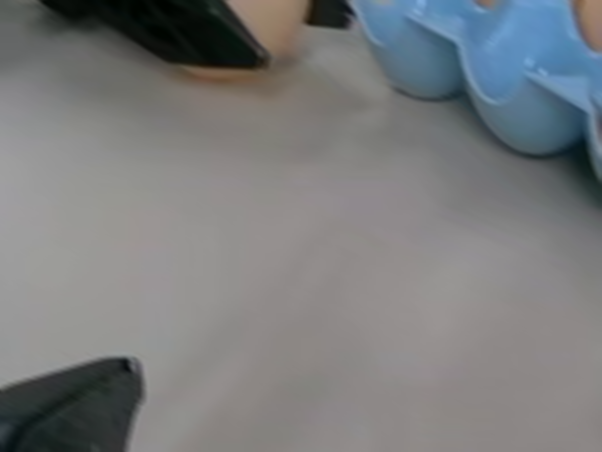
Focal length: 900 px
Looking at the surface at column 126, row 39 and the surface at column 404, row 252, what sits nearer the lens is the surface at column 404, row 252.
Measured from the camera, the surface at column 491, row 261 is 22.7cm away.
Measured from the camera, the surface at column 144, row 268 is 21.7cm away.
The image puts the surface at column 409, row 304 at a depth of 21.0cm.
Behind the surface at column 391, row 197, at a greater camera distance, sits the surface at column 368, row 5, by 4.2cm.
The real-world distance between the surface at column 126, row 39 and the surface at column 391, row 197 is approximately 12.1cm.
